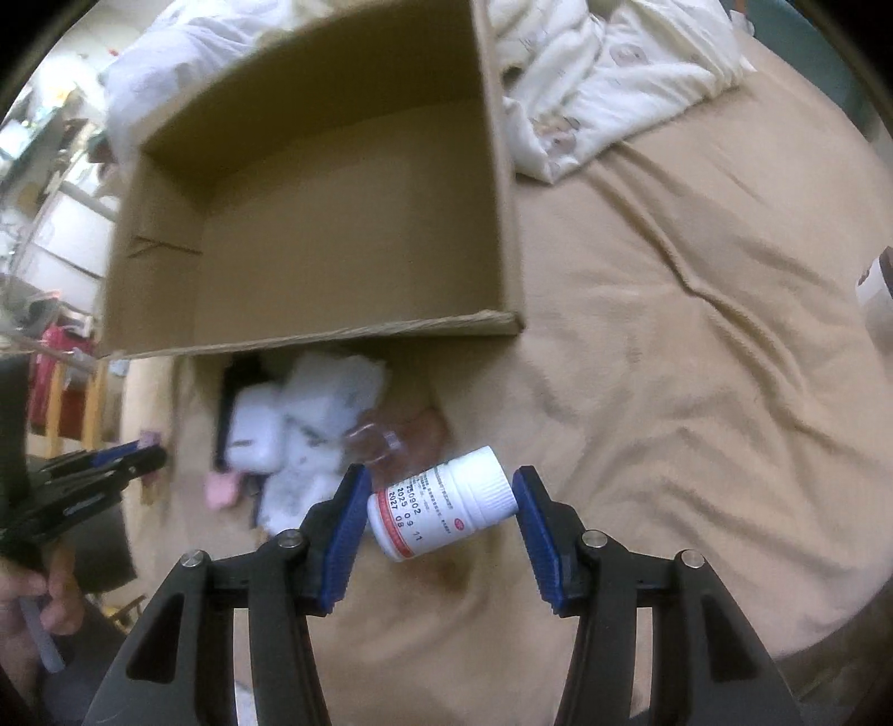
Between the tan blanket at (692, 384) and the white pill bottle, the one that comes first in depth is the white pill bottle.
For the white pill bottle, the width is 2.6 centimetres.
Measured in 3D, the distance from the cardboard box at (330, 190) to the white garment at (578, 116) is 19.3 centimetres.
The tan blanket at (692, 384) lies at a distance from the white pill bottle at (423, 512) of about 14.9 centimetres.
